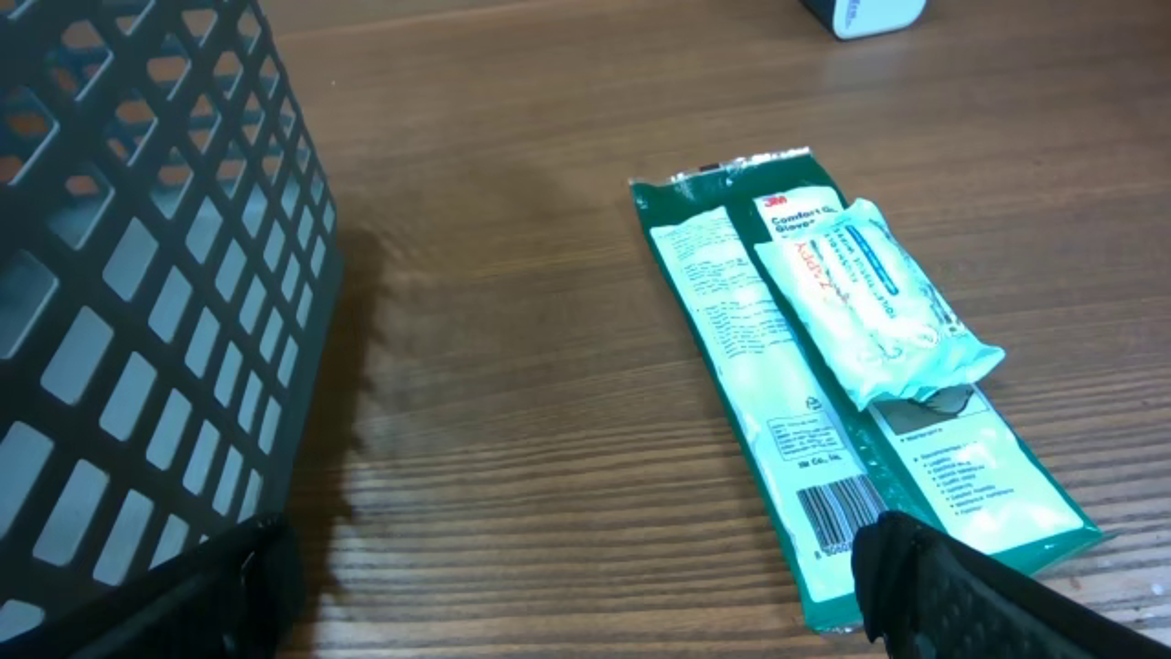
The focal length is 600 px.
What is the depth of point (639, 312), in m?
0.37
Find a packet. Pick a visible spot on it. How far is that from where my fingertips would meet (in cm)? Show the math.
Where the fingertips would meet: pixel (581, 540), depth ~ 9.5 cm
Packet: pixel (901, 348), depth ~ 29.3 cm
Forward = object depth - fingertip depth = 29.3 - 9.5 = 19.8 cm
Right of the fingertips ~ 15.7 cm
Down from the fingertips ~ -2.5 cm
Total distance = sqrt(forward**2 + right**2 + down**2) = sqrt(19.8**2 + 15.7**2 + (-2.5)**2) = 25.4 cm
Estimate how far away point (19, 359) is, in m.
0.14
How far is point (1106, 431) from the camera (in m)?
0.30
